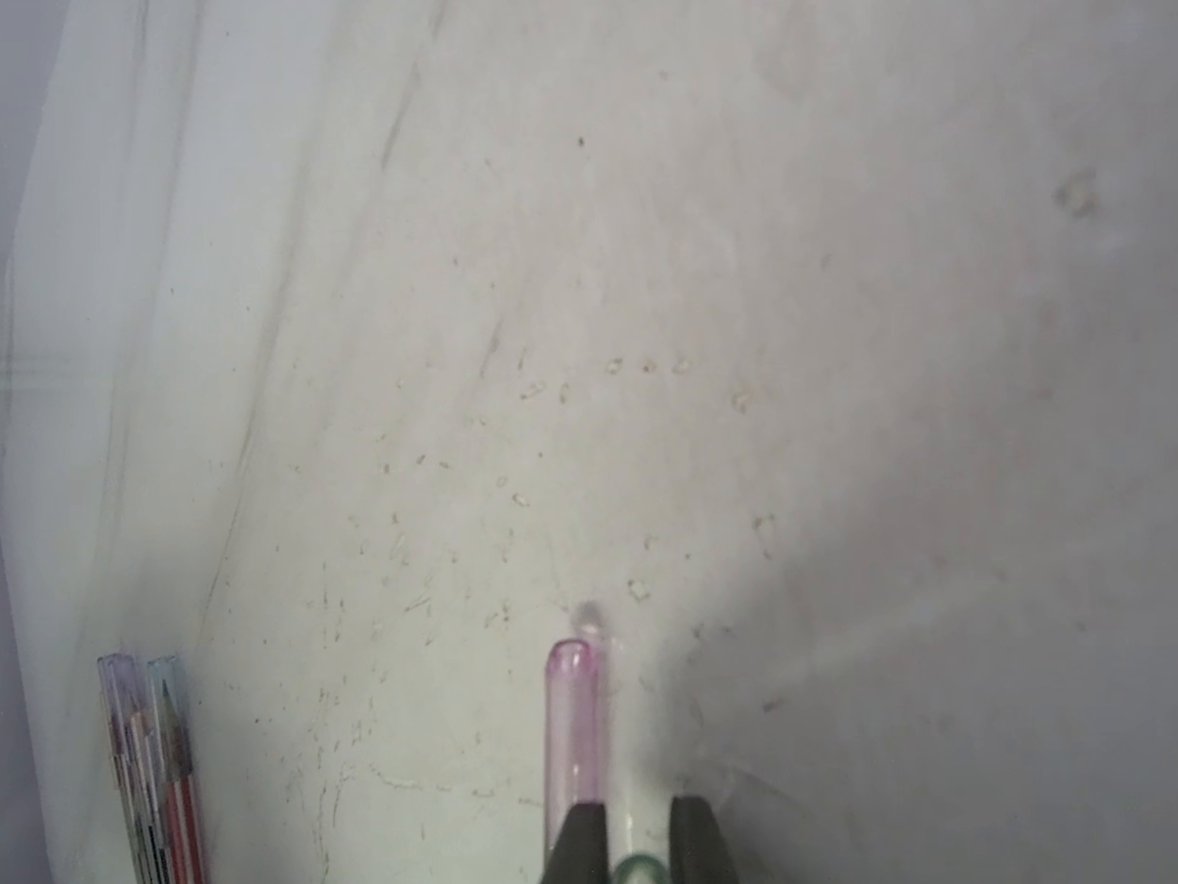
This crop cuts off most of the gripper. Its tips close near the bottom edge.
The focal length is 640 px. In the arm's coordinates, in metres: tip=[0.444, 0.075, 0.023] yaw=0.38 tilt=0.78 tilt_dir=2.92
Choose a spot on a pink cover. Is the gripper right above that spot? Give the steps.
Pink cover: pixel (570, 725)
Where the gripper would land: (671, 808)
Offset right in the image ≈ -0.015 m
Offset up in the image ≈ 0.011 m
Image right, in the arm's axes = (cos(yaw), sin(yaw)) = (cos(0.38), sin(0.38)) = (0.929, 0.371)
Image up, in the arm's axes = (-sin(yaw), cos(yaw)) = (-0.371, 0.929)
Move = offset right · image right + offset up · image up = -0.015 · (0.929, 0.371) + 0.011 · (-0.371, 0.929) = (-0.018, 0.005) m
Target = tip + move = (0.444, 0.075) + (-0.018, 0.005) = (0.426, 0.080) m
Length of the move = √((-0.018)² + 0.005²) = 0.019 m
Lined up (within 0.02 m)? 0.019 < 0.02, so yes
